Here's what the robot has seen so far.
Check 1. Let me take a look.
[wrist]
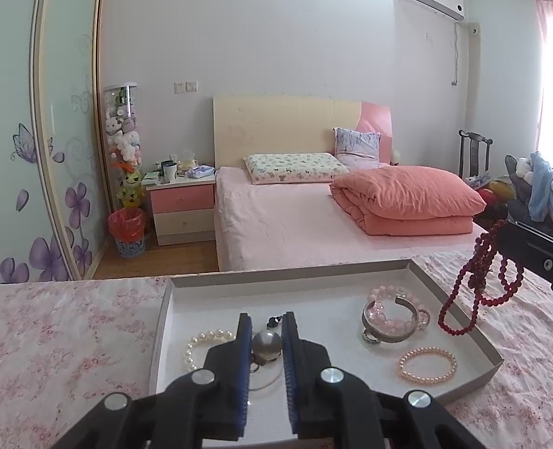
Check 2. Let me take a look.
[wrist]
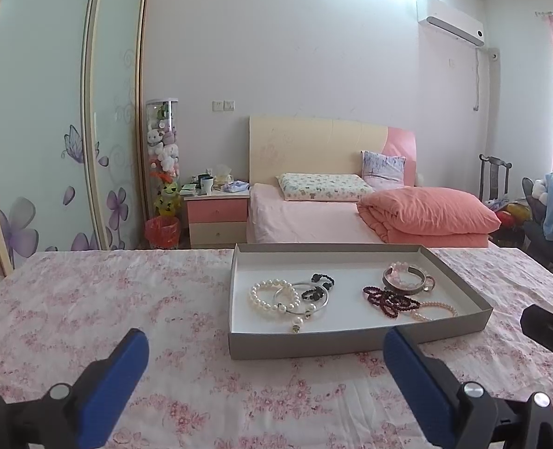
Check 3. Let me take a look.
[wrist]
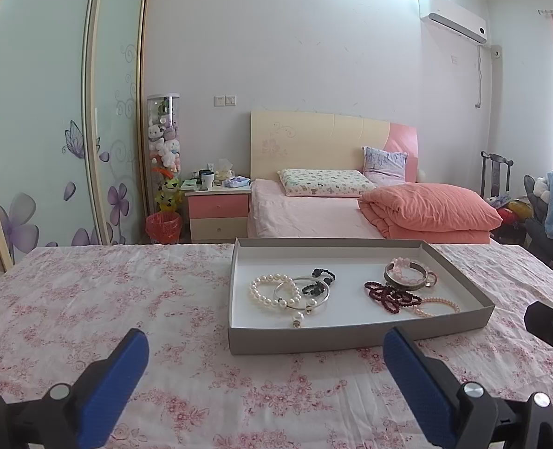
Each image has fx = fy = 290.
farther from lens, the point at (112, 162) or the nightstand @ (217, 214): the nightstand @ (217, 214)
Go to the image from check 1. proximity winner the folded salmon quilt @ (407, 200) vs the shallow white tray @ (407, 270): the shallow white tray
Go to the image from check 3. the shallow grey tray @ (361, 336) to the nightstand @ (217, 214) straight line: 6 ft
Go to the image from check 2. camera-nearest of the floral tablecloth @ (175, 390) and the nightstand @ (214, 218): the floral tablecloth
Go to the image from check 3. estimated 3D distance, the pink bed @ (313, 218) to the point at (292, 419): 5 ft
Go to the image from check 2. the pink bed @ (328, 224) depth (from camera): 5 ft
